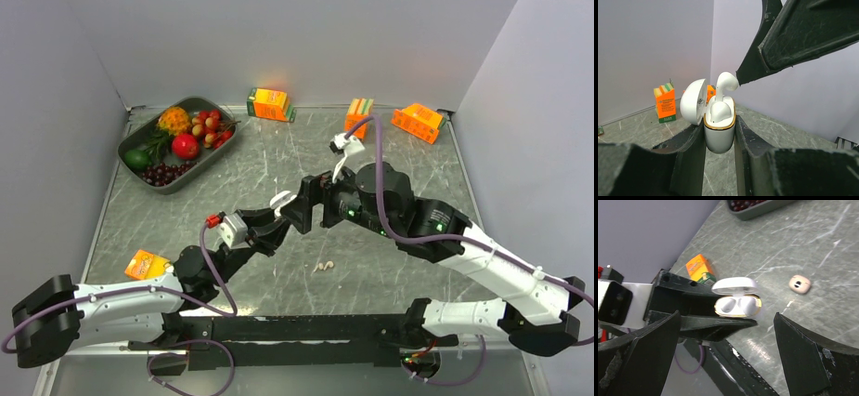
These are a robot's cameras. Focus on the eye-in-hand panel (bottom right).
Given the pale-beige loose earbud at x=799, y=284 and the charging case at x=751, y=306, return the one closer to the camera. The charging case.
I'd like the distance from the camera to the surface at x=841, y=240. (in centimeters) 43.9 centimeters.
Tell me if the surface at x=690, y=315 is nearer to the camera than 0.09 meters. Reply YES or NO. NO.
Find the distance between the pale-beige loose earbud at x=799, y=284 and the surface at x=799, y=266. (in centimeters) 6.8 centimeters.
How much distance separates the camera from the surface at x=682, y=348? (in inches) 23.1 inches.
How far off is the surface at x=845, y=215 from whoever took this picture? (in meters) 0.452 meters.
